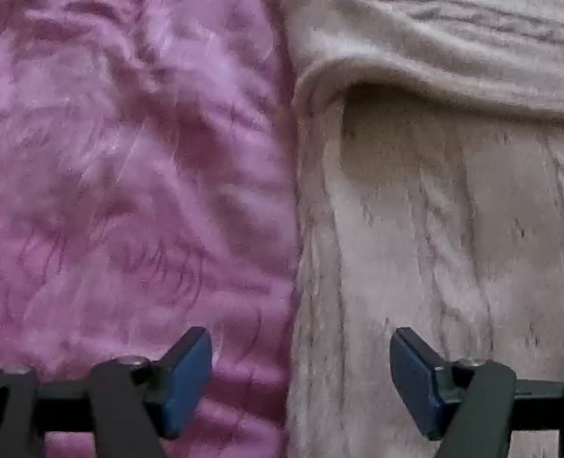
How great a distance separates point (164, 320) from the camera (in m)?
0.187

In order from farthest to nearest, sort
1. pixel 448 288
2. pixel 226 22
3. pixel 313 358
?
pixel 226 22, pixel 448 288, pixel 313 358

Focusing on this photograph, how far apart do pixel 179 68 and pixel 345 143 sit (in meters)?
0.093

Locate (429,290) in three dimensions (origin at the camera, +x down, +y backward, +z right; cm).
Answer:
(2.5, -20.3, 5.9)

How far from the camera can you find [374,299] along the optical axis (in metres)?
0.195

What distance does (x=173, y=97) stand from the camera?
0.244 m

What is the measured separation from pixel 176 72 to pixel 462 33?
0.160m

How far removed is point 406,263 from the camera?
207mm

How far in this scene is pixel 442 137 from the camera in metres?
0.240

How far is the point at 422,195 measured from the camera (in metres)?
0.226

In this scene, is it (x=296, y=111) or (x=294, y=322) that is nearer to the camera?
(x=294, y=322)

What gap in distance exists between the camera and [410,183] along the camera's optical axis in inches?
9.01

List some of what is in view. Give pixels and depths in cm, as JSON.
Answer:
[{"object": "bed", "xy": [25, 144], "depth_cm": 23.4}]

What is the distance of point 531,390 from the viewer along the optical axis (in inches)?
3.53

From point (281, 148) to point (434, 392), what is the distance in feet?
0.506

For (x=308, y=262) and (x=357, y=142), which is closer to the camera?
(x=308, y=262)

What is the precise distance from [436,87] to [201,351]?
0.172 metres

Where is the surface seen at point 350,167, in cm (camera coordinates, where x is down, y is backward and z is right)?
(-2.7, -22.8, 3.0)
